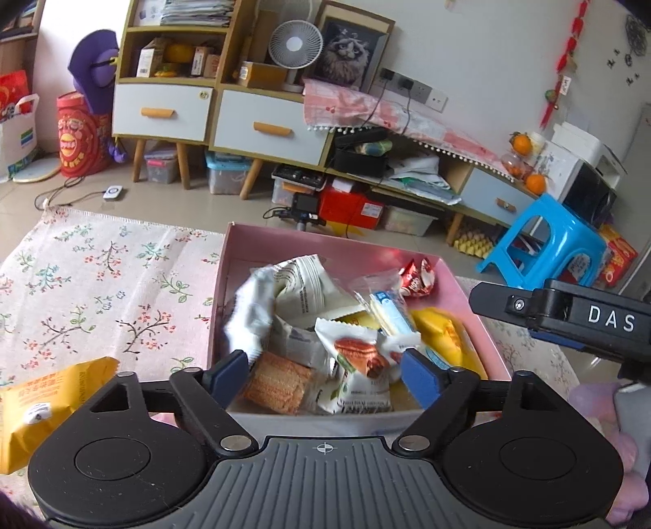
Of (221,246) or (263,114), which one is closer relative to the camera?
(221,246)

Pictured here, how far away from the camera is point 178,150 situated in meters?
0.895

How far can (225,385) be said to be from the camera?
0.364ft

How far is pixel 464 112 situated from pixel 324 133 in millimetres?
705

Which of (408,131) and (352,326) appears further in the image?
(408,131)

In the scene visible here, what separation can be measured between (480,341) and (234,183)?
991 millimetres

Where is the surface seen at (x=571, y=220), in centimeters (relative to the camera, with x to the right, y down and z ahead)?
(83.8, -20.7, 77.7)

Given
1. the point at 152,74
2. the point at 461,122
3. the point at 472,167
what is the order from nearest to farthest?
1. the point at 152,74
2. the point at 472,167
3. the point at 461,122

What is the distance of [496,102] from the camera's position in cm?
104.3

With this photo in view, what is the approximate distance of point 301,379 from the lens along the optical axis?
196 mm

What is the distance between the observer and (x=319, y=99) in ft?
2.719

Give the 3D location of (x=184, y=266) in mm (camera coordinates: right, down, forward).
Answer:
(-145, -15, 288)

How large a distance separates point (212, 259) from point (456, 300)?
27.0cm

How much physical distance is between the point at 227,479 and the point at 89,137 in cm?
133.2

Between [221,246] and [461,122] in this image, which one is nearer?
[221,246]

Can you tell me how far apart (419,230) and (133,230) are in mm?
1108

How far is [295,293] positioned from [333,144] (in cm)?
83.6

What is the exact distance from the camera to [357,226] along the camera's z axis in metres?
1.133

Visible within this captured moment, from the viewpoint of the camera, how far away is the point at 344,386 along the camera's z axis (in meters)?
0.188

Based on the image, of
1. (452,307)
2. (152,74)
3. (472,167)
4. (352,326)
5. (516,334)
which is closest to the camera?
(352,326)

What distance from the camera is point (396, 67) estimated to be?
3.199 feet

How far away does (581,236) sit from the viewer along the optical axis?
75.8 centimetres

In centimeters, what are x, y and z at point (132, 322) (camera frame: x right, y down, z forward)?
(-16.5, 3.5, 21.9)
